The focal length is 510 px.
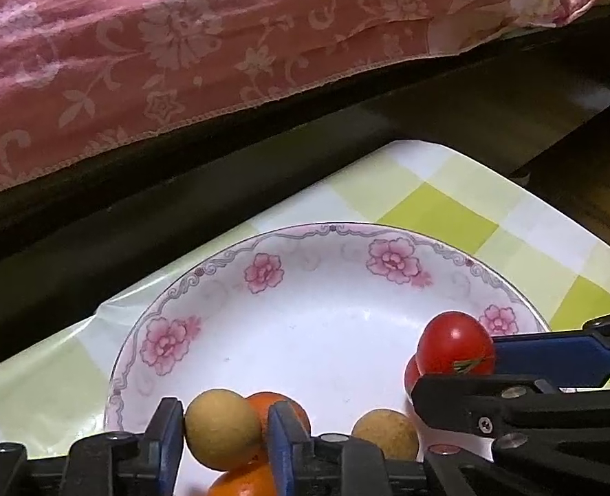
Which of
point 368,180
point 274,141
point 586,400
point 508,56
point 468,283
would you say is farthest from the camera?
point 508,56

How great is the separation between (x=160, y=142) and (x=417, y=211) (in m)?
0.151

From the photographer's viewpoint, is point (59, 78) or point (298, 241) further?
point (298, 241)

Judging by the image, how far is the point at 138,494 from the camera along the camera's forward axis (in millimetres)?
92

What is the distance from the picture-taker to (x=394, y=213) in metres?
0.295

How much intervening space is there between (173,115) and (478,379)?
184 mm

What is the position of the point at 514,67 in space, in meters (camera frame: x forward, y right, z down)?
(0.425, 0.197, -0.167)

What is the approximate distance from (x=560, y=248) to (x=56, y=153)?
276 mm

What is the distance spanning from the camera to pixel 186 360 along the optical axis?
0.679ft

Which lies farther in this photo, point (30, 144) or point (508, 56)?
point (508, 56)

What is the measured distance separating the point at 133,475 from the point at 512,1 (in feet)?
1.460

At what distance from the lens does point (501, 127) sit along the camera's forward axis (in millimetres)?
455

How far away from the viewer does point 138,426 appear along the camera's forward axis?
17.2 centimetres

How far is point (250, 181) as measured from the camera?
0.909ft

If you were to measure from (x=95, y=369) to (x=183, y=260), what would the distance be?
0.242ft

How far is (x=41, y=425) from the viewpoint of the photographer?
18.8 centimetres

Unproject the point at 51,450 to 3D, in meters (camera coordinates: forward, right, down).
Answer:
(0.182, -0.104, 0.084)

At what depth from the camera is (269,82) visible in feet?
0.894

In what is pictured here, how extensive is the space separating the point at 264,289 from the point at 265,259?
14 millimetres

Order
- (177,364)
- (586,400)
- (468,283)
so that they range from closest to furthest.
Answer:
1. (586,400)
2. (177,364)
3. (468,283)

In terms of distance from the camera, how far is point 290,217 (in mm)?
282

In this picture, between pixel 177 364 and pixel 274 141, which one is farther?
pixel 274 141

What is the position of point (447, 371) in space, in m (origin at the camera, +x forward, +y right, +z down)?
(0.160, 0.048, 0.039)
